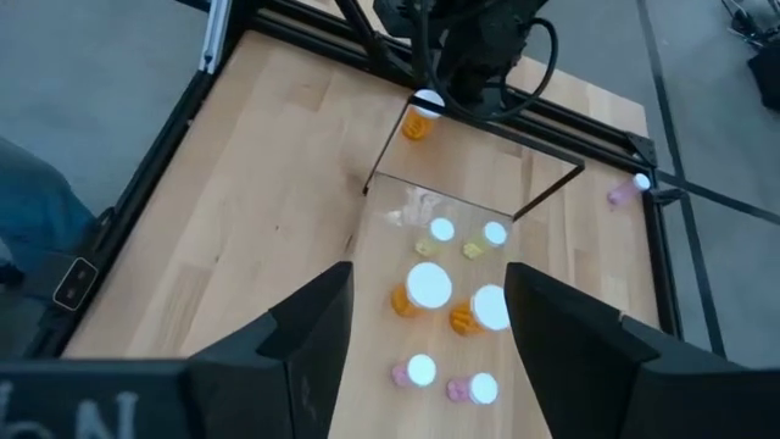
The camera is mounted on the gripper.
How far away along the pointing direction is the stray bottle at pixel 423,293 from the gripper fingertips? Answer in m. No need to be exact.
Something like 0.23 m.
Would the jaws have to travel up or down in the wrist-cam image to be aimed directly at the stray bottle at pixel 423,293?
The answer is down.
